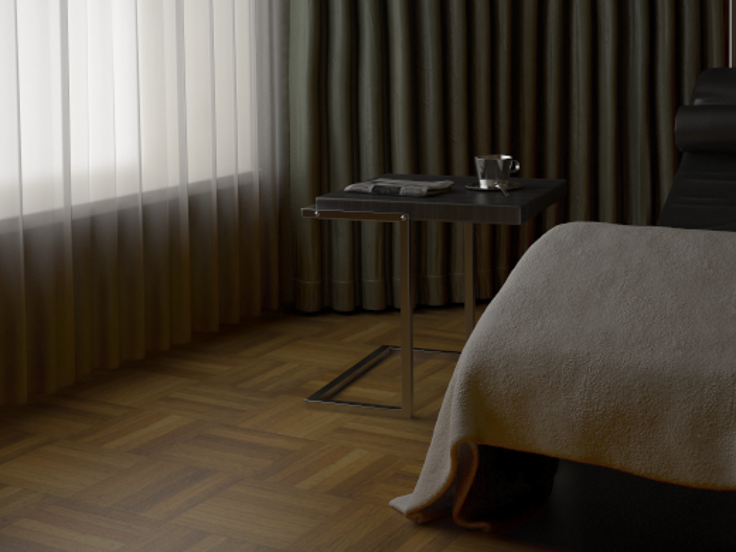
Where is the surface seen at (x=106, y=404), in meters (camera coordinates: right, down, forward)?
(-0.65, 0.31, 3.22)

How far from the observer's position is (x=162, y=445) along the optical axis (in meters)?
2.91

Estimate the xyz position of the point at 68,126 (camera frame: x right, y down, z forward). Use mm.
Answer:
(-754, -374, 3133)

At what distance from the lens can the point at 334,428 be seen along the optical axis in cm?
301

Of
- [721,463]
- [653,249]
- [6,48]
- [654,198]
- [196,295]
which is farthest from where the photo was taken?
[654,198]

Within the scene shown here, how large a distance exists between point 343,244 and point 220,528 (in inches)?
67.1

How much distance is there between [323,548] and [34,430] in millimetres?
974

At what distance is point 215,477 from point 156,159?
1.08 meters

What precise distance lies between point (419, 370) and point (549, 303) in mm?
1122

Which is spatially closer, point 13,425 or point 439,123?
point 13,425

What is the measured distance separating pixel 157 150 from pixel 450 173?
3.53ft

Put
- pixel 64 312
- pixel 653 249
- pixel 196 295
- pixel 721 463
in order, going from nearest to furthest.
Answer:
pixel 721 463, pixel 653 249, pixel 64 312, pixel 196 295

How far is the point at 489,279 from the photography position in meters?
4.21

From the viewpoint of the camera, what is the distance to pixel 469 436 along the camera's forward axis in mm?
2283

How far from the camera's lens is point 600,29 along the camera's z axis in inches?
165

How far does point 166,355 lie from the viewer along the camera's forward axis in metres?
3.65

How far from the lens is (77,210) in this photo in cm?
323

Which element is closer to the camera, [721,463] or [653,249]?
[721,463]

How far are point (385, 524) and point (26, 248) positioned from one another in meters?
1.21

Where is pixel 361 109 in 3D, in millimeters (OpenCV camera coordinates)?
(-21, -531, 3985)

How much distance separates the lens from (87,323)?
10.8ft

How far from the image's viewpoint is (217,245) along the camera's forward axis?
3705mm

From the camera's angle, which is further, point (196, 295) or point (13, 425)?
point (196, 295)
